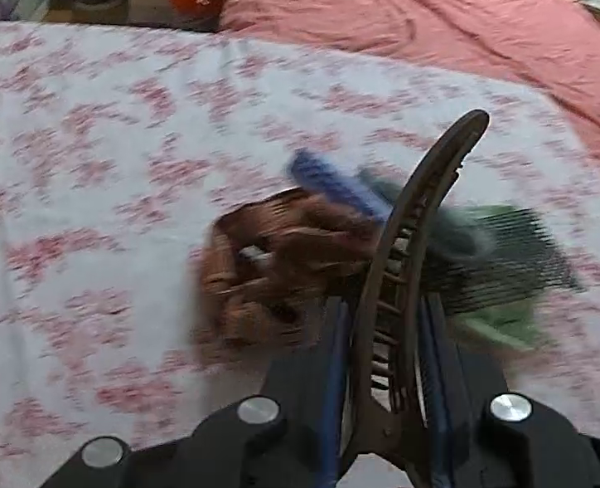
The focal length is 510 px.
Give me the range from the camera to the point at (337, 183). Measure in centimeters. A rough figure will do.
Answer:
Approximately 25 centimeters.
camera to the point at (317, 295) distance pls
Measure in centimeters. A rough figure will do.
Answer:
Approximately 22 centimeters.
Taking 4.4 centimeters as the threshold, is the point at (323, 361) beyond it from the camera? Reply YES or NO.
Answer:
YES.
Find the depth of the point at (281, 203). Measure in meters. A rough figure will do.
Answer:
Approximately 0.25 meters.
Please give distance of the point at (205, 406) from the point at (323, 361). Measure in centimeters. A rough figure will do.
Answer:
Approximately 15 centimeters.
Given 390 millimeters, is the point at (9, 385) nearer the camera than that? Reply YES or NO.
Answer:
YES.
